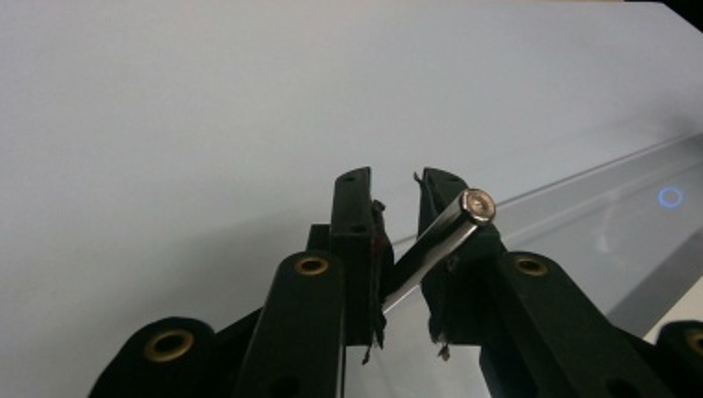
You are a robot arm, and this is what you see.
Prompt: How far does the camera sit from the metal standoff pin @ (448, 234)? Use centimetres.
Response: 7.8

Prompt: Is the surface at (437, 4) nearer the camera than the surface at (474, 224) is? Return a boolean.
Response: False

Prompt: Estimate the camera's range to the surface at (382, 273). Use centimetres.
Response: 8.7

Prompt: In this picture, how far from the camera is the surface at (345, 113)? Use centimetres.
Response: 19.5

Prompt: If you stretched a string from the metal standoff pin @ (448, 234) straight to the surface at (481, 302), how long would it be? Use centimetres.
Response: 1.5

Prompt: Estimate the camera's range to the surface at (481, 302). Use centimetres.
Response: 7.8

